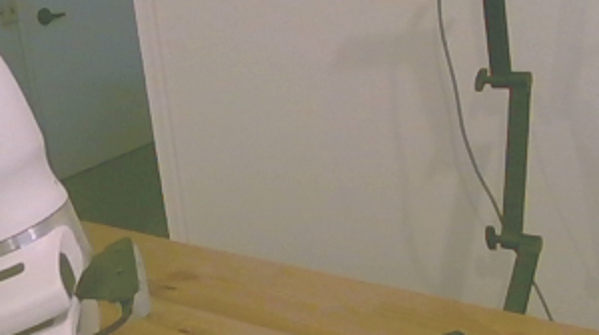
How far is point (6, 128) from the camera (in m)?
0.485
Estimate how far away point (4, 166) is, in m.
0.483
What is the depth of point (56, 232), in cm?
50.2
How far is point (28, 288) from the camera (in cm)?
45.9
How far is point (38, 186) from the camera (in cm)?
50.2
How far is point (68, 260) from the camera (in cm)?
49.3
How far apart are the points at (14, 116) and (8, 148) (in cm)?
2.1
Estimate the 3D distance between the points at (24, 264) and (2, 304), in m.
0.033
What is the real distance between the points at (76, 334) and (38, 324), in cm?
6.8
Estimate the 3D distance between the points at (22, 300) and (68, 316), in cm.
3.2
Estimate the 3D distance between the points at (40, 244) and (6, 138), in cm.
7.0
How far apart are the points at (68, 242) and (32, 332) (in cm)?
6.5
